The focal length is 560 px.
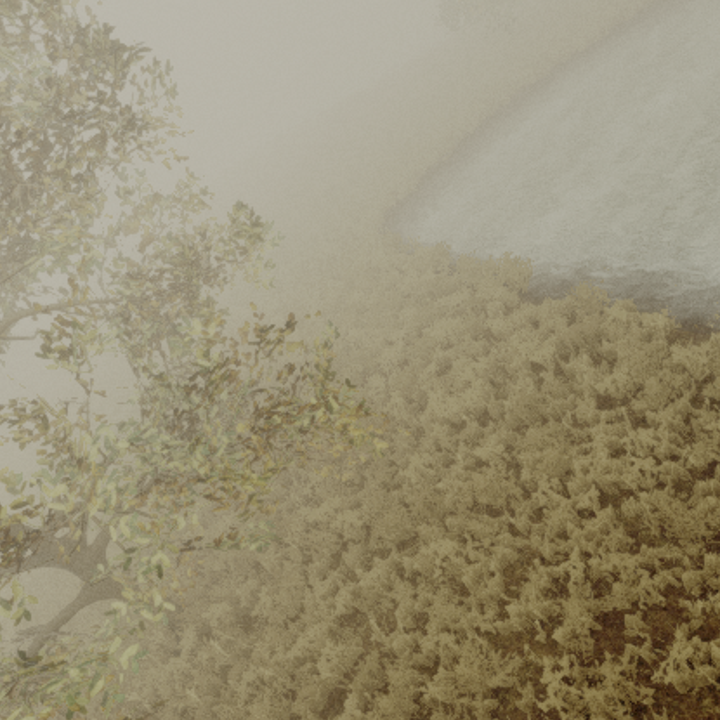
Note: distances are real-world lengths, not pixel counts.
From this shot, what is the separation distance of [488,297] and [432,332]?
1.43 meters

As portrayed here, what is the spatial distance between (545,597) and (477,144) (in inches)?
690

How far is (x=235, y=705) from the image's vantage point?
7755 millimetres

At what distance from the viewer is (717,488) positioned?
6.31m

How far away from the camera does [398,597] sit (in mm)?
7810

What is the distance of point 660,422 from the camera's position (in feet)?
24.5

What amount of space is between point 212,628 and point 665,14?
23022mm

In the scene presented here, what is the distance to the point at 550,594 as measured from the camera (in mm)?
6751

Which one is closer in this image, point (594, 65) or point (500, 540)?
point (500, 540)

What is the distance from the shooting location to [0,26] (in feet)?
21.9

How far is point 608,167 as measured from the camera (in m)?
14.1

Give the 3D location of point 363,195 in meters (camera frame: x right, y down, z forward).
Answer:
(0.21, -6.76, 23.07)

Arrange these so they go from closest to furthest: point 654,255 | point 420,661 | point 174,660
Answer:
1. point 420,661
2. point 174,660
3. point 654,255

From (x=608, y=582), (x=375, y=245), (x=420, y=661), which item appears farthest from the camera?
(x=375, y=245)

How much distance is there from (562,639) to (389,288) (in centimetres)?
1087

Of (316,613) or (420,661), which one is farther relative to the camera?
(316,613)

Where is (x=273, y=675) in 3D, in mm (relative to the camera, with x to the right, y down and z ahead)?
(-1217, 4506, 7851)

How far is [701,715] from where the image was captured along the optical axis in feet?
16.6

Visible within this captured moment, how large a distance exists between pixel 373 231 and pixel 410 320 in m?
6.89

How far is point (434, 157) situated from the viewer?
2113 cm

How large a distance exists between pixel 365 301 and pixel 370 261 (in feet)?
9.69

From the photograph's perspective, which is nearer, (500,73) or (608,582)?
(608,582)
